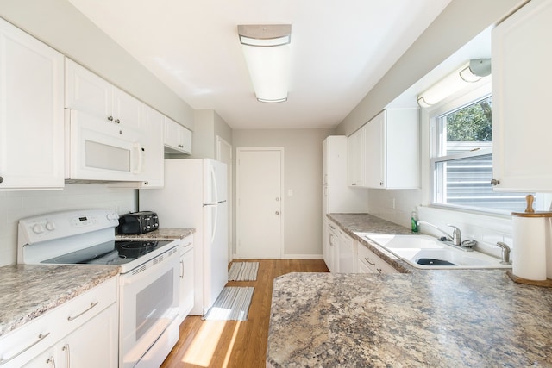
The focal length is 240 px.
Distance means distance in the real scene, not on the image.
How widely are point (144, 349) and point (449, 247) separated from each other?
88.0 inches

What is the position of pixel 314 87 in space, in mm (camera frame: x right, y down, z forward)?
(405, -1018, 2496)

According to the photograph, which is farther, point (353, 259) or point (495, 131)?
point (353, 259)

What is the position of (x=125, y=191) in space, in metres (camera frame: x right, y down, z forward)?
(-1.51, 0.08, 2.38)

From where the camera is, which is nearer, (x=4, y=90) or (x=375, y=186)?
(x=4, y=90)

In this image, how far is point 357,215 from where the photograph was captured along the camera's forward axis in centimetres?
338

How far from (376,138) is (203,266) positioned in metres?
2.30

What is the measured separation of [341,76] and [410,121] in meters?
0.80

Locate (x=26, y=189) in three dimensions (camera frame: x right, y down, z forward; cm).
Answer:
(-121, 3, 115)

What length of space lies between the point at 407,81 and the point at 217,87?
1768 mm

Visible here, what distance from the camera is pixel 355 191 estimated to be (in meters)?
3.61

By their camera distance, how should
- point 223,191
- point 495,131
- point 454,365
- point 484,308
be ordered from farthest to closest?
1. point 223,191
2. point 495,131
3. point 484,308
4. point 454,365

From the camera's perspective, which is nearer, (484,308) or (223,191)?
(484,308)

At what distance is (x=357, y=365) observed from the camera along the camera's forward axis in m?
0.55

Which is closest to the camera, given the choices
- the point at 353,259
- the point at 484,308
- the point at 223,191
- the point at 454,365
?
the point at 454,365

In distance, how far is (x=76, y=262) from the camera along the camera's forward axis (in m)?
1.51

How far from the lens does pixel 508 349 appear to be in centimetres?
62

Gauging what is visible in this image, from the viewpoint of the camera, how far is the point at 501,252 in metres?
1.42

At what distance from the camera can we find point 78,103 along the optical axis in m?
1.42

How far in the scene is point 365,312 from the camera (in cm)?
79

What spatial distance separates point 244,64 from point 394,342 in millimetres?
2108

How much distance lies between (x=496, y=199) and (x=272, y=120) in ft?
9.44

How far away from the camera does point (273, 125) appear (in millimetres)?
4059
